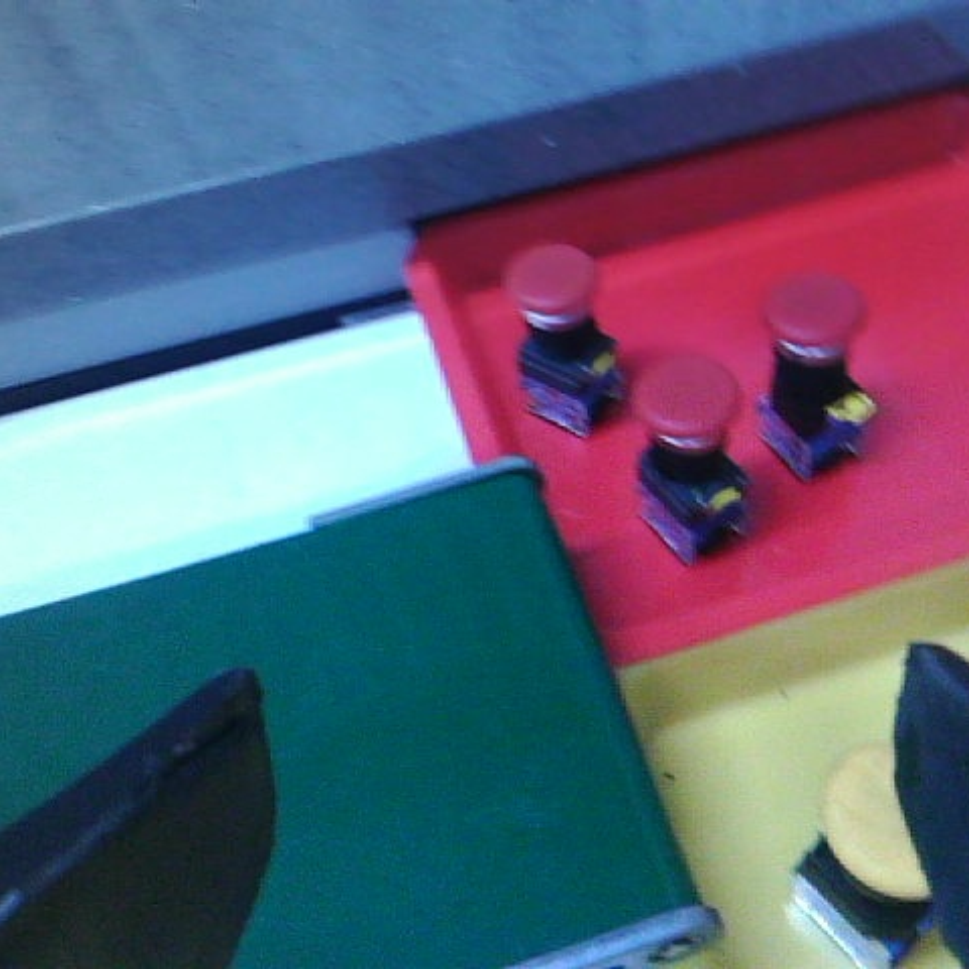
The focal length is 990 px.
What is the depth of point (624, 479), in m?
0.42
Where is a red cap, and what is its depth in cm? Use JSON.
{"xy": [687, 394], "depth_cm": 34.6}
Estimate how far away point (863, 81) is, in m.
0.48
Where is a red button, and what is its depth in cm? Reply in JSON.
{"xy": [816, 307], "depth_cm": 36.8}
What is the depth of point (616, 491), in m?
0.42
